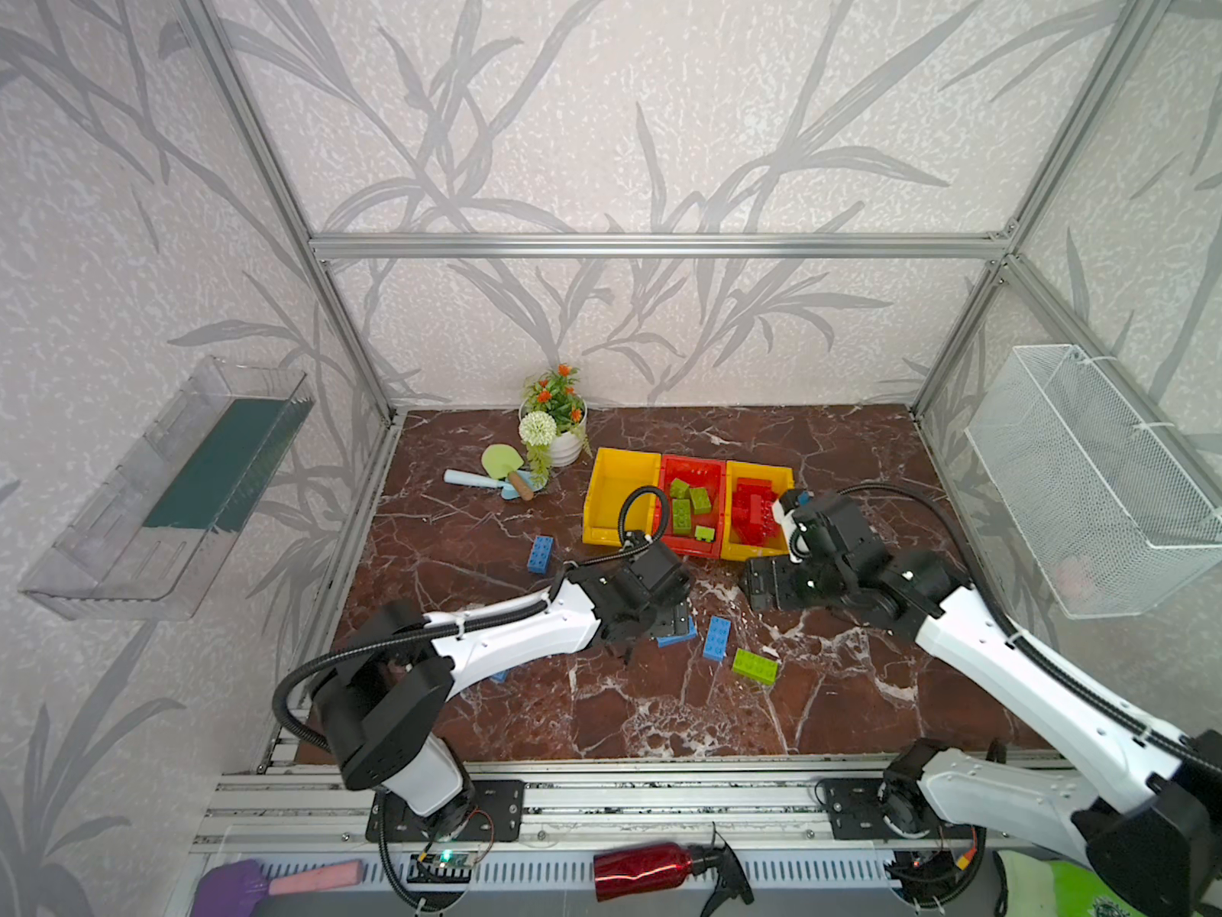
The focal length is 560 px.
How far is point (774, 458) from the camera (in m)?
1.151
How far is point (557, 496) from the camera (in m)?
1.086
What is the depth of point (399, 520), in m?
1.055
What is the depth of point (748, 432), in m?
1.198
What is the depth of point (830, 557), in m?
0.600
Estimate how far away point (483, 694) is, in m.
0.853
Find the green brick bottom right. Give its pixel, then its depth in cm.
(748, 663), 86.6 cm
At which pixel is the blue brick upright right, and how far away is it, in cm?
(714, 649), 88.1 cm
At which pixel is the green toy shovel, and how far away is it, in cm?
(500, 462), 113.5 cm
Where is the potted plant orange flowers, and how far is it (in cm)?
(553, 422), 100.8 cm
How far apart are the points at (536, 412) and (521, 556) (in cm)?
25.9
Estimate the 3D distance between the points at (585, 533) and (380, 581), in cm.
36.4
